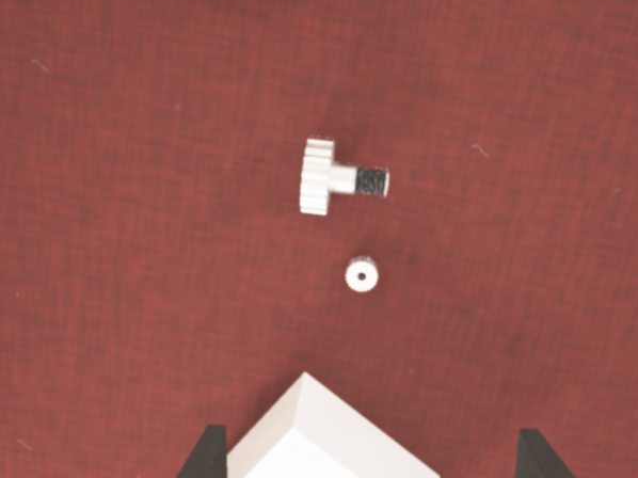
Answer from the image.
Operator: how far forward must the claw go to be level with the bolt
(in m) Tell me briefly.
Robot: 0.205 meters along the approach axis.
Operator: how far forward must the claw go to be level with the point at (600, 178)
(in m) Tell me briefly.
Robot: 0.229 meters along the approach axis.
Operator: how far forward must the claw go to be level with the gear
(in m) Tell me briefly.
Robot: 0.230 meters along the approach axis.
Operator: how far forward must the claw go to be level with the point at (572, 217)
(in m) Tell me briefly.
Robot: 0.230 meters along the approach axis.
